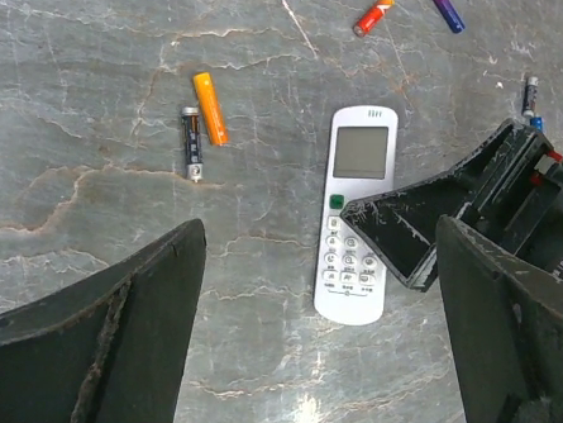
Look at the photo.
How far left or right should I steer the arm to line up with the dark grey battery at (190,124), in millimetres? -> 75 millimetres to the left.
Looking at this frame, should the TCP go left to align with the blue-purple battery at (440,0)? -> No.
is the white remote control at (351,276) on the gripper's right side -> Yes.
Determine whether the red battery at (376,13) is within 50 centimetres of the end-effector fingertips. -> Yes.
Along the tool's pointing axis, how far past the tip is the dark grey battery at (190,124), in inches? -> 4.8 inches.
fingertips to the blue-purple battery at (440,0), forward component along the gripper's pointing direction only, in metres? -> 0.302 metres.
